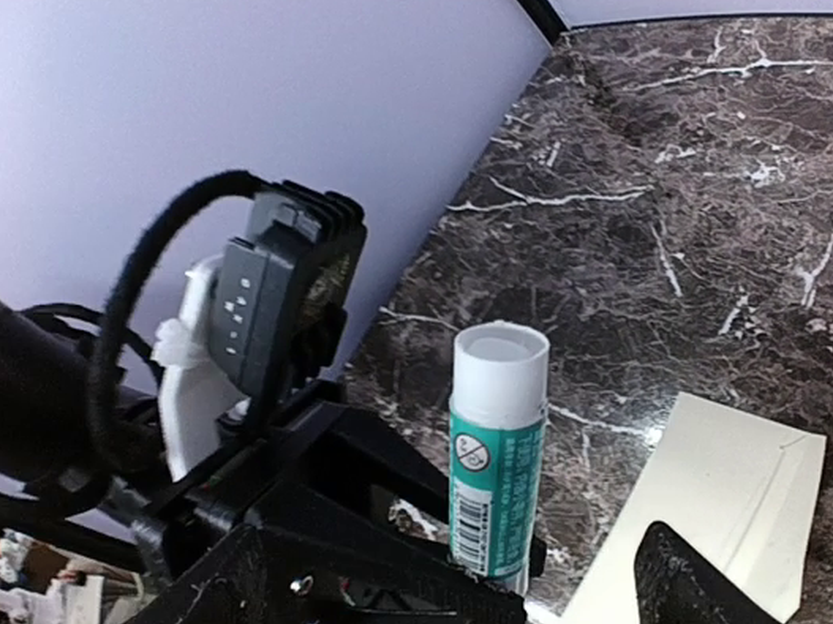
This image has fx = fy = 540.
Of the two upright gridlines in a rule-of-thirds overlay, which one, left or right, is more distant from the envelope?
left
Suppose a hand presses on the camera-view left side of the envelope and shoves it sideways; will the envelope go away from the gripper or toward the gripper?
away from the gripper
